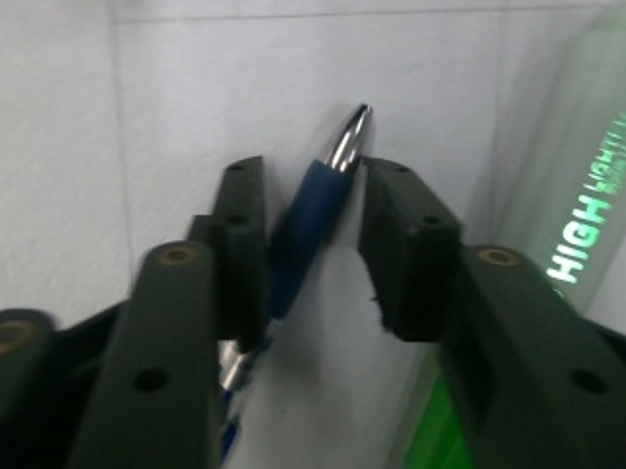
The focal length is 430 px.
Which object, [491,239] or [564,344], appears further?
[491,239]

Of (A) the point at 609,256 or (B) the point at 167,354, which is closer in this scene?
(B) the point at 167,354

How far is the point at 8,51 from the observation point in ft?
0.327

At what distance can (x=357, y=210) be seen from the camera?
0.356ft

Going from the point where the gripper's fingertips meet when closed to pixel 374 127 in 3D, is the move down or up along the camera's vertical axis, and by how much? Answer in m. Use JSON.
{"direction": "up", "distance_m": 0.021}

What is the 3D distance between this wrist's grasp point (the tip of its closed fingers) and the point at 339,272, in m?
0.017

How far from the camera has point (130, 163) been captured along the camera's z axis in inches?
4.14

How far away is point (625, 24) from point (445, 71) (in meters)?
0.034

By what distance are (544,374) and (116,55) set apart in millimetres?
108

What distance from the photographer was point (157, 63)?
3.97 inches

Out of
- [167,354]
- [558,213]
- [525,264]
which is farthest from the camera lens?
[558,213]

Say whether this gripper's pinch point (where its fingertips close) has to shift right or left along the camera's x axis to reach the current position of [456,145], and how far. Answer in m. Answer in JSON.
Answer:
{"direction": "right", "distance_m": 0.037}

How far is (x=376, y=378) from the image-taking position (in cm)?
11.7

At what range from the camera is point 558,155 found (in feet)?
0.309

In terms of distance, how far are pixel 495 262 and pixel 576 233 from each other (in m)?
0.033

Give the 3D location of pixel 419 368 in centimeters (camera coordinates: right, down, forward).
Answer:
(2.9, 3.6, 11.6)

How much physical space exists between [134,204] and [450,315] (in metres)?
0.080

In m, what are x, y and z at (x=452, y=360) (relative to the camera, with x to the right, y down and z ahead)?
(0.024, 0.022, 0.076)

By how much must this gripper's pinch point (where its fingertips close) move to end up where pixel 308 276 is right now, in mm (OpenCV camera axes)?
(1, 16, 3)

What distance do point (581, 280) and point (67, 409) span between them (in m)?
0.105

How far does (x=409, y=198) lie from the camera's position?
3.15 inches

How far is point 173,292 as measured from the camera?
0.212ft

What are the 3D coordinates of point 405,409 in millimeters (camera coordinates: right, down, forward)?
(25, 48, 118)

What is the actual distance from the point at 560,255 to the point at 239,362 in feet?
0.251

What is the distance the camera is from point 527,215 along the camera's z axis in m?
0.099

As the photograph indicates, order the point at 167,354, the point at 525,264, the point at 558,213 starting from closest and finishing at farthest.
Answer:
the point at 167,354, the point at 525,264, the point at 558,213
